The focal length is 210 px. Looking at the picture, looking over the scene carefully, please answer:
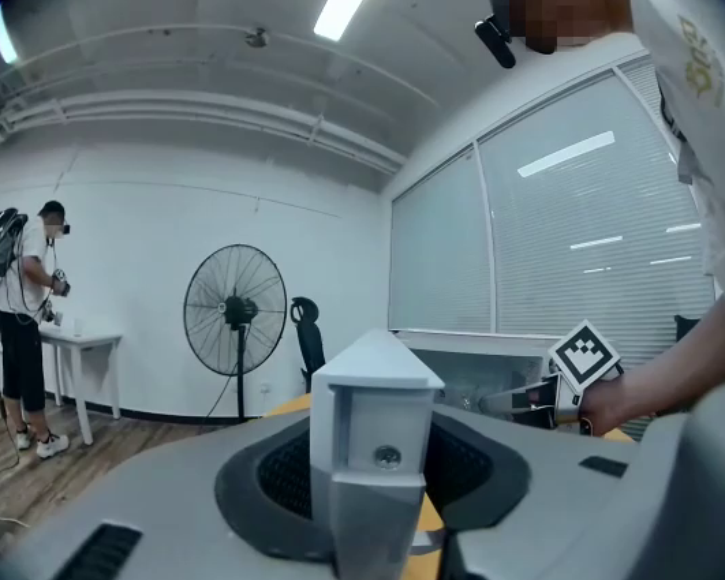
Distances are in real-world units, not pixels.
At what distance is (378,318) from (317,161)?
6.208ft

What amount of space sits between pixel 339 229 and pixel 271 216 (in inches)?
27.20

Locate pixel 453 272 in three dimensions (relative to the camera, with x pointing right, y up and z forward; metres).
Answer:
(0.631, 0.129, 1.353)

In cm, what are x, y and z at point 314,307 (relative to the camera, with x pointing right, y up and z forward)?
(-28.0, -10.2, 118.8)

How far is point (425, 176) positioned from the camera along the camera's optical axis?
1731 millimetres

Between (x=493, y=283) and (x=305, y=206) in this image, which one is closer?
(x=493, y=283)

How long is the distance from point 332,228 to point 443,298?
1316 millimetres

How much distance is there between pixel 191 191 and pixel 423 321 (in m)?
2.39

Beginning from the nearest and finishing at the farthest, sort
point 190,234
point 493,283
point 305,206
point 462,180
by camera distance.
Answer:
point 493,283, point 462,180, point 190,234, point 305,206

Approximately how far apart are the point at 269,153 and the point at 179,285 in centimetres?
160.3

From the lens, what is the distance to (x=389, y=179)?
227.8cm

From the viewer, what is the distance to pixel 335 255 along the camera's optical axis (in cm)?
204.4

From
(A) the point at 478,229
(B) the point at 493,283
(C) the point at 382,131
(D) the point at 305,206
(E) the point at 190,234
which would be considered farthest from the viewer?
(C) the point at 382,131

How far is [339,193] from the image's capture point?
7.252 ft

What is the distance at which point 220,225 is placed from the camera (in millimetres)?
1643

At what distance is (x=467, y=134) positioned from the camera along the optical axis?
132.1cm

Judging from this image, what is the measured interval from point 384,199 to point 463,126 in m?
1.17

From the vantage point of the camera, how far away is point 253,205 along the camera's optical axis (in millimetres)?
1797

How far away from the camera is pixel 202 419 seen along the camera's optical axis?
4.306ft

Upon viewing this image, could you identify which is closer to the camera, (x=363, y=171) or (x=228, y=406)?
(x=228, y=406)

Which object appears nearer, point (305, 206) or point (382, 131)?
point (305, 206)

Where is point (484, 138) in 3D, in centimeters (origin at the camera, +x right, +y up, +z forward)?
(86.7, 112.5, 119.2)

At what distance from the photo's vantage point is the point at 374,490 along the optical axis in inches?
2.45
